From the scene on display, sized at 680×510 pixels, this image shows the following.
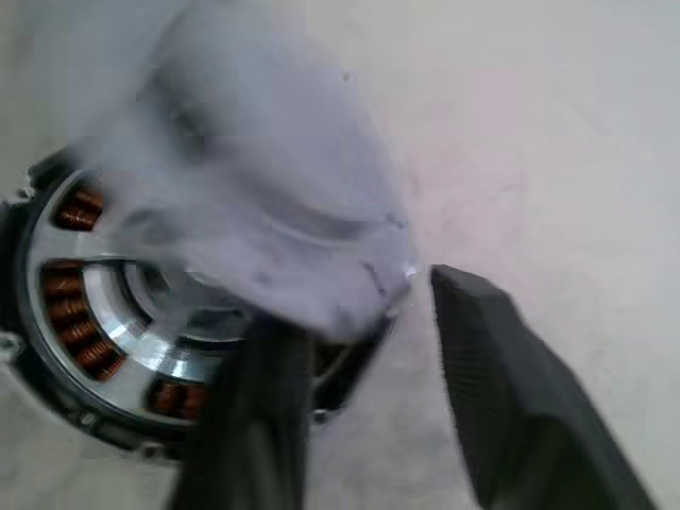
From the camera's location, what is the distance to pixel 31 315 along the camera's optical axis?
0.10m

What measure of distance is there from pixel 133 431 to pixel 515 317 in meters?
0.09

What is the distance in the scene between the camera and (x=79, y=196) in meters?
0.10

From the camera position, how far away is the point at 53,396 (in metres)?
0.10

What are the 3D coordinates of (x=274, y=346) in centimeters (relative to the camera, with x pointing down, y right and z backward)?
(1.5, -1.0, -6.7)

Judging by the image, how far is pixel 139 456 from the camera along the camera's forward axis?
0.10 meters

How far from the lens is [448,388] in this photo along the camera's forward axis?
0.271 ft

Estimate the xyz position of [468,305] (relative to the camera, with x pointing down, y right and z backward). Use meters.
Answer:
(0.009, 0.024, -0.076)

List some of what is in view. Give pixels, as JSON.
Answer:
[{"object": "spoked rotor", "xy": [265, 180]}]

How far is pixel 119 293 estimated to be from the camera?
0.10m

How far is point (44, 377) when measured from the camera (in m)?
0.10

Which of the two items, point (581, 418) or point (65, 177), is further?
point (65, 177)

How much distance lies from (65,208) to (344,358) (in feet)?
0.25

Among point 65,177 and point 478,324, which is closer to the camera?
point 478,324

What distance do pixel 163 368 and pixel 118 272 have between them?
2.6 centimetres

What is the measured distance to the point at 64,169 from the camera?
10.9cm

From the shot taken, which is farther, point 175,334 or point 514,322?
point 175,334

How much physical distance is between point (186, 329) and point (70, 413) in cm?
3.5
